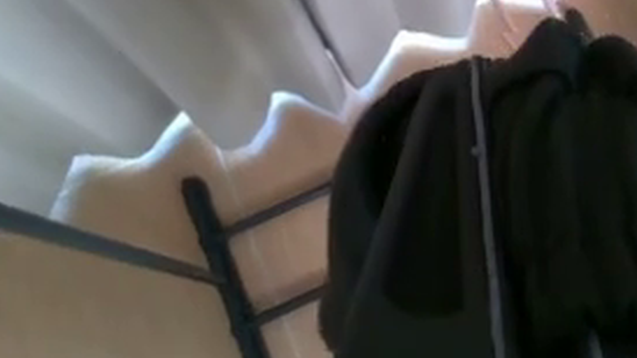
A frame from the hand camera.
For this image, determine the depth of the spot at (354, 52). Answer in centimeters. 125.8cm.
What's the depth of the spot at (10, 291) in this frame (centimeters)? 150.0cm.
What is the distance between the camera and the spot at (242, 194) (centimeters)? 144.3cm.
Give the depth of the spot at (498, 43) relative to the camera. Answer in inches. 54.7in.
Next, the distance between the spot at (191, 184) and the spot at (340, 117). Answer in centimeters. 29.3cm.
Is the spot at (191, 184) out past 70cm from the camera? Yes.
